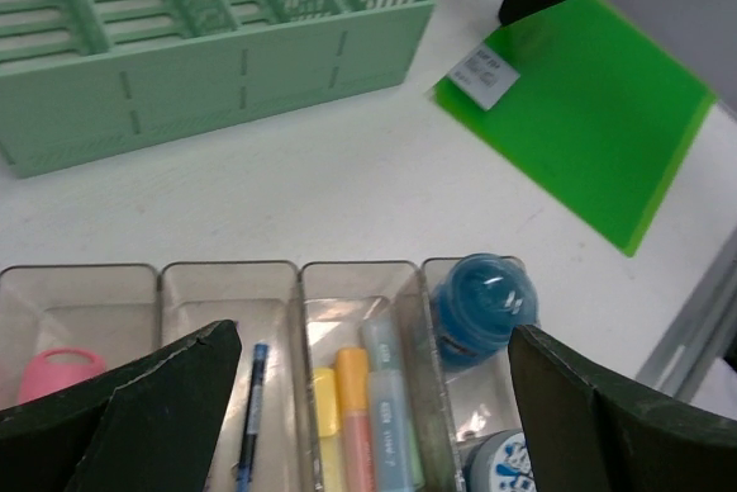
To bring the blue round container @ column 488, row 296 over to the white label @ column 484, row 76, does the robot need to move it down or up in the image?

up

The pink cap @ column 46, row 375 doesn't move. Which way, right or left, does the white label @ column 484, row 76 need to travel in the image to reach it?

left

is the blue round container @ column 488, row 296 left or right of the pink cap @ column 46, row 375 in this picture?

right

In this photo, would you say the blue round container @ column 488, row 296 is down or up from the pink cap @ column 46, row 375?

up

